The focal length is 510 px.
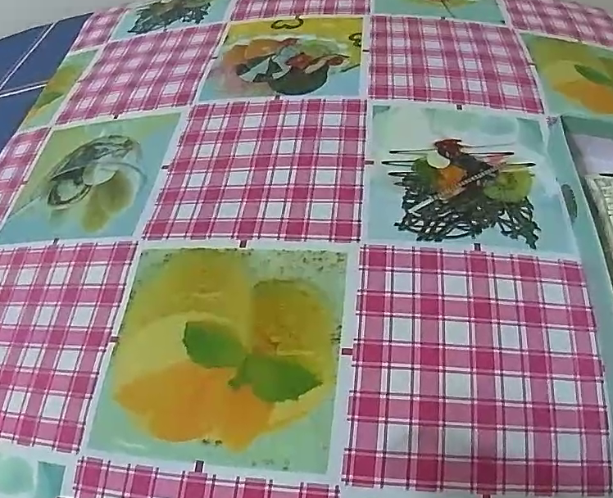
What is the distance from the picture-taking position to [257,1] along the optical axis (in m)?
0.436

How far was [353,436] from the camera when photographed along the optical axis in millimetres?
199

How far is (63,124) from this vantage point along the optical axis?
36.6 centimetres

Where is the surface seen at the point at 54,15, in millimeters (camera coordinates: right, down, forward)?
(-300, -305, 520)

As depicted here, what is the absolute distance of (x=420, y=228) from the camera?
264 millimetres

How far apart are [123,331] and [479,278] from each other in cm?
18.2

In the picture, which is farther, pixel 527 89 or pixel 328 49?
pixel 328 49

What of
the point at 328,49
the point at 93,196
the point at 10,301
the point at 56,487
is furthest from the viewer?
the point at 328,49

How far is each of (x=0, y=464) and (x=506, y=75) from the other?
40.5 centimetres

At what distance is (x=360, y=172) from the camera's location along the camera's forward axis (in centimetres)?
29.3

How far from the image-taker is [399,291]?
24.1 cm

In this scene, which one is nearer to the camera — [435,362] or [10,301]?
[435,362]

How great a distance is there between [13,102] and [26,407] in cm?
32.8

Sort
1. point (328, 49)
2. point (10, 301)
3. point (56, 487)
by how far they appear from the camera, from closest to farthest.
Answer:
point (56, 487) → point (10, 301) → point (328, 49)

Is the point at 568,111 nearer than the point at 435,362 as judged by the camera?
No

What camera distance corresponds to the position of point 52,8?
513 mm

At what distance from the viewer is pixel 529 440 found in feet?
0.622

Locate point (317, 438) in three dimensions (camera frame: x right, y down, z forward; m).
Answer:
(0.005, 0.079, 0.200)

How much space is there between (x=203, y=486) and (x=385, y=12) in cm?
39.1

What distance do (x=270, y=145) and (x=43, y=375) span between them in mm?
190

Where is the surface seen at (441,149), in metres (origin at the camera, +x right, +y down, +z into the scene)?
(0.082, -0.064, 0.300)

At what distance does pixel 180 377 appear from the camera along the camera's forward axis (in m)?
0.224

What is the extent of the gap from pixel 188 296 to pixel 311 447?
0.101 meters
